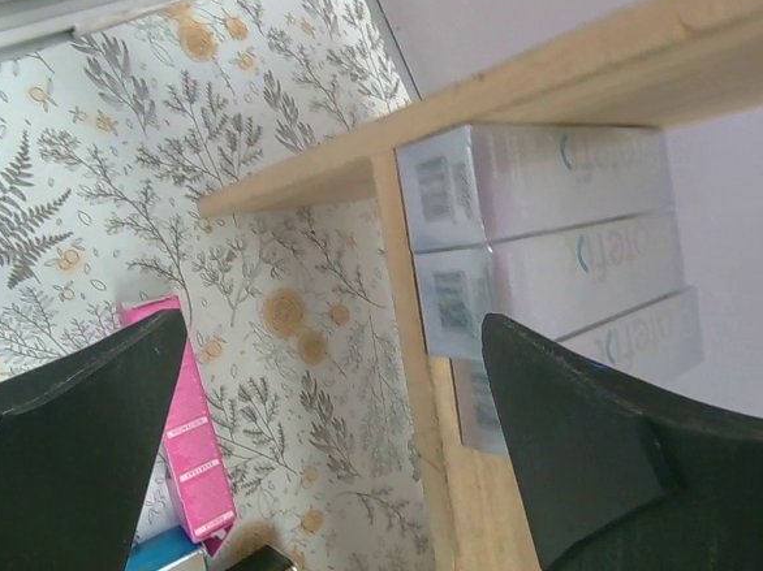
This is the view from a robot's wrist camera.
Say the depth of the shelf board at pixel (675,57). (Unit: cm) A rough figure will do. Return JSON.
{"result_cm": 13}
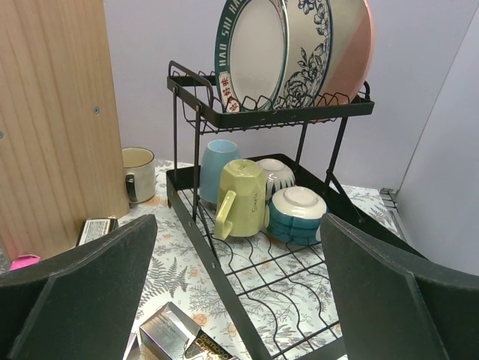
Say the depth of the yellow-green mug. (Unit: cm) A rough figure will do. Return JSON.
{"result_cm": 47}
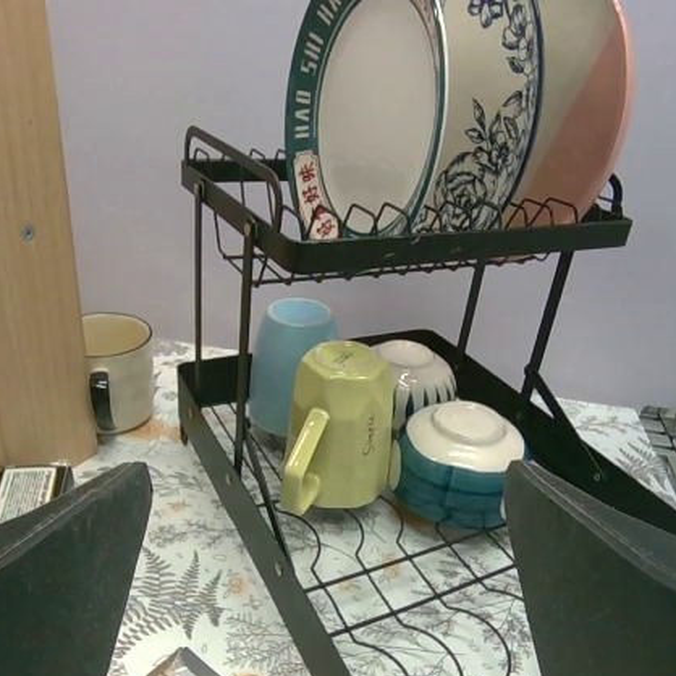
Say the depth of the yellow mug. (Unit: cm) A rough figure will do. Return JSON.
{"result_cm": 46}
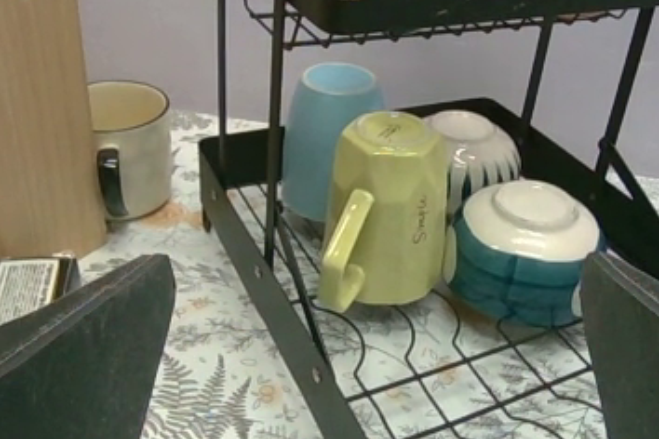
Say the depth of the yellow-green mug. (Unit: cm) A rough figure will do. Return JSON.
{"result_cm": 45}
